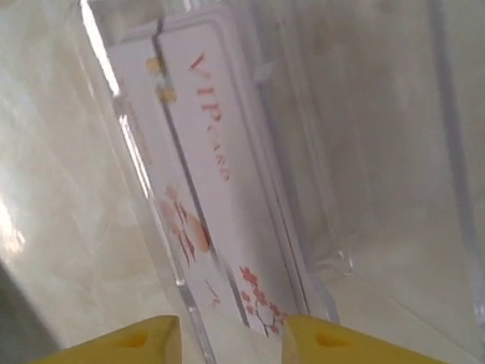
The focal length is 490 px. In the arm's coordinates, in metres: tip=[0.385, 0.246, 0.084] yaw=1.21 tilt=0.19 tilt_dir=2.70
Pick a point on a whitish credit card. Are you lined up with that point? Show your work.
Whitish credit card: pixel (211, 162)
Going straight down, the gripper lands at: (229, 260)
Offset right in the image ~ -0.005 m
Offset up in the image ~ 0.026 m
Image right, in the arm's axes = (cos(yaw), sin(yaw)) = (cos(1.21), sin(1.21)) = (0.353, 0.936)
Image up, in the arm's axes = (-sin(yaw), cos(yaw)) = (-0.936, 0.353)
Move = offset right * image right + offset up * image up = -0.005 * (0.353, 0.936) + 0.026 * (-0.936, 0.353) = (-0.026, 0.004) m
Target = tip + move = (0.385, 0.246) + (-0.026, 0.004) = (0.359, 0.250) m
Distance to move = sqrt((-0.026)**2 + 0.004**2) = 0.026 m
Lined up (within 0.02 m)? 0.026 >= 0.02, so no
